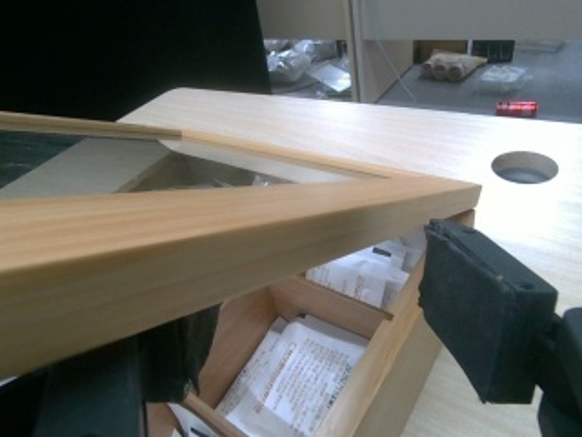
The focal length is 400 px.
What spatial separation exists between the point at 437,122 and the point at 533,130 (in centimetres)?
8.9

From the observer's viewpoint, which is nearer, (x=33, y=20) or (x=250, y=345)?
(x=250, y=345)

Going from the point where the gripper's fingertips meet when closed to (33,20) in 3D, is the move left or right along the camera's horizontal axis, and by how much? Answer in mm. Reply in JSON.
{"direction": "left", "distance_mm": 570}

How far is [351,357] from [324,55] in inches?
92.09

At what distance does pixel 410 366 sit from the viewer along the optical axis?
17.3 centimetres

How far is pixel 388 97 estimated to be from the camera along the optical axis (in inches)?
72.07

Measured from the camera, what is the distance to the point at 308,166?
266 millimetres

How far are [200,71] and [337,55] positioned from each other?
3.993 feet

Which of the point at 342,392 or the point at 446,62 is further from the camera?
the point at 446,62

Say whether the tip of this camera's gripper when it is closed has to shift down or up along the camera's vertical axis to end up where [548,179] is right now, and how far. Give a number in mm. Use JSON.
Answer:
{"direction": "up", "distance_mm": 42}

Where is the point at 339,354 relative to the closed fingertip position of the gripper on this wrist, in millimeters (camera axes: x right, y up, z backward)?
(15, -54, -71)

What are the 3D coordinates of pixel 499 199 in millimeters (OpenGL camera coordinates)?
(164, 15, -313)

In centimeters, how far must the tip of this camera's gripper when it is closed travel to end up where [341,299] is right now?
7.3

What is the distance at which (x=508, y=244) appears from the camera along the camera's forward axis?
0.276 metres

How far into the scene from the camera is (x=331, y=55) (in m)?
2.267

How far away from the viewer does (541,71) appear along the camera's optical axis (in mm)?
1753

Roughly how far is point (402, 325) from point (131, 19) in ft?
3.753

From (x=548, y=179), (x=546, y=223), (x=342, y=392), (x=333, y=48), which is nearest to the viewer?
(x=342, y=392)

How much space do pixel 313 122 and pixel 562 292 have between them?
0.311 meters

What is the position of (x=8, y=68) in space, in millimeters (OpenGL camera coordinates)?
(-612, 325, -839)

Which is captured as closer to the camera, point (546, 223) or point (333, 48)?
point (546, 223)

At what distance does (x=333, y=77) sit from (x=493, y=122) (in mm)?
1730

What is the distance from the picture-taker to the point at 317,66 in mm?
2193

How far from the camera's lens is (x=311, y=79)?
209.6cm

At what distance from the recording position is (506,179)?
1.123 ft

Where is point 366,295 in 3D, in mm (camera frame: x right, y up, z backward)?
(40, -41, -209)

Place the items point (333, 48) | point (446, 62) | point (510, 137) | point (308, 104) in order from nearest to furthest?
point (510, 137) → point (308, 104) → point (446, 62) → point (333, 48)
